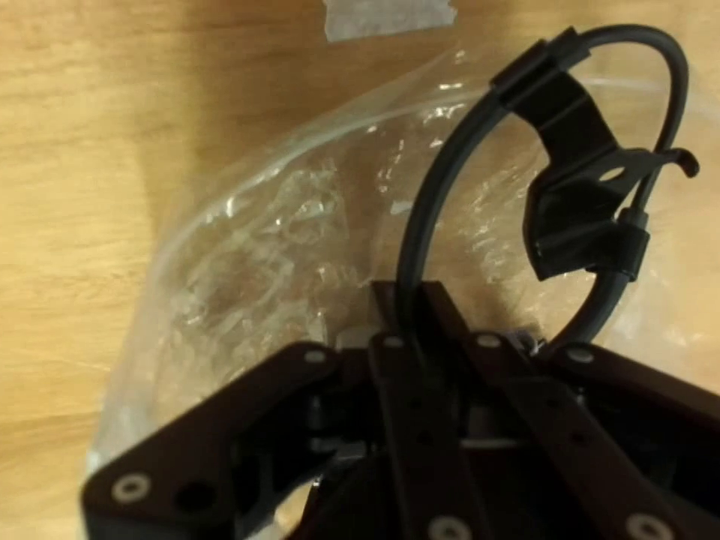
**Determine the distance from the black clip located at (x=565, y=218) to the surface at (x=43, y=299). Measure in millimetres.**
195 mm

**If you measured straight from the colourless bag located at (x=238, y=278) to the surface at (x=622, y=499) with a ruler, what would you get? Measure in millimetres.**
166 mm

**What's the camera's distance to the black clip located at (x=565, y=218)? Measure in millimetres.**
159 mm

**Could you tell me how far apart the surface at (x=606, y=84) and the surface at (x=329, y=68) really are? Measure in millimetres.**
98 mm

